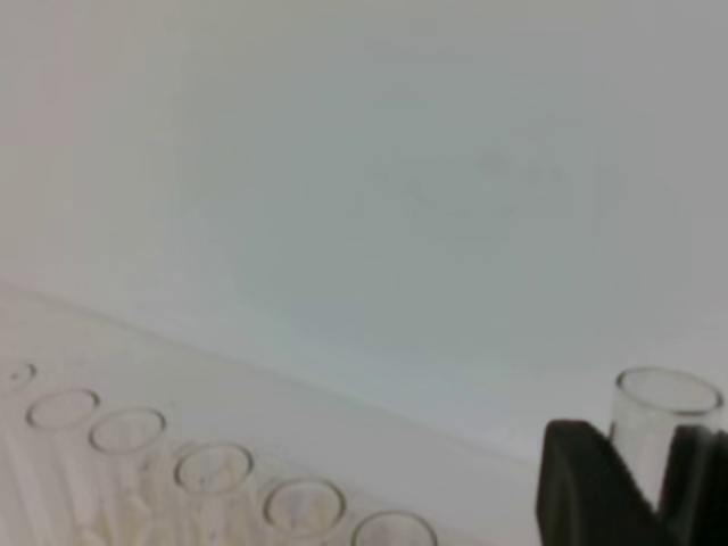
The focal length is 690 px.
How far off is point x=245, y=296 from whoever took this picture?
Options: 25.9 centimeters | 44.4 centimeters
44.4 centimeters
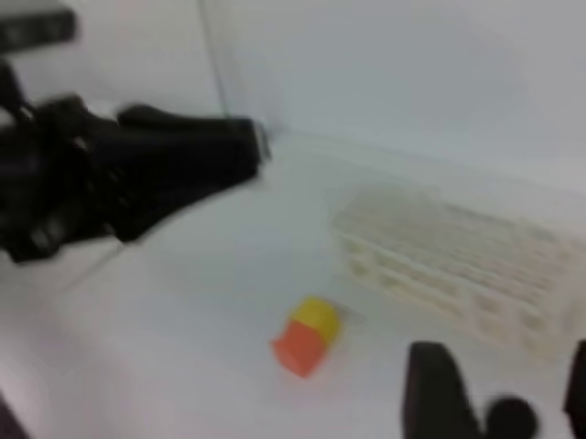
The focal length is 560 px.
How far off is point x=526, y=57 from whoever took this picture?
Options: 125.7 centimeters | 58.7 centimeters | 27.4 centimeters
58.7 centimeters
